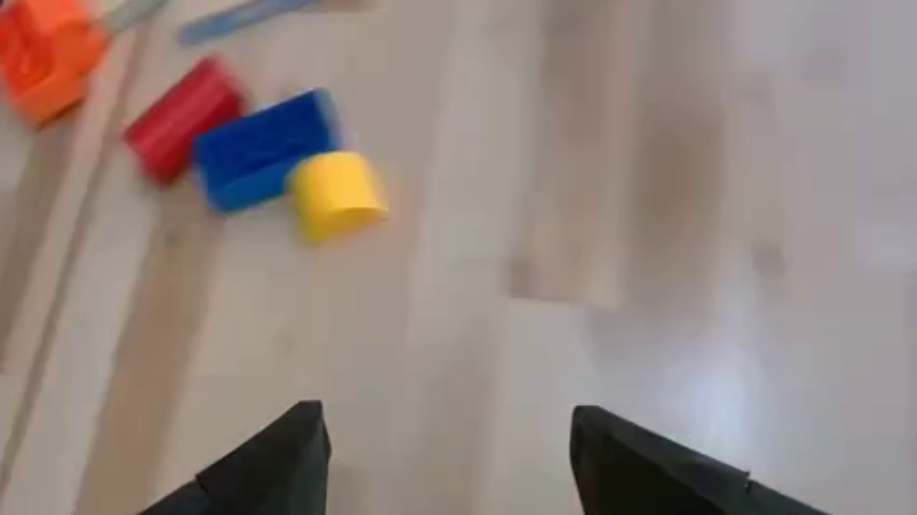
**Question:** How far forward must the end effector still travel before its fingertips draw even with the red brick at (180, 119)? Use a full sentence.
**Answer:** The along-axis distance from the fingertips to the red brick at (180, 119) works out to 20.3 centimetres.

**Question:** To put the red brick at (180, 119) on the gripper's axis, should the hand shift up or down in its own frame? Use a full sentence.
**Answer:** For pointing at the red brick at (180, 119), the required vertical shift in gripper coordinates is up.

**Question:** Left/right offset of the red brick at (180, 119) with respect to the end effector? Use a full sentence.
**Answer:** I need to move sideways to line up with the red brick at (180, 119), and the move is 11.1 centimetres to the left.

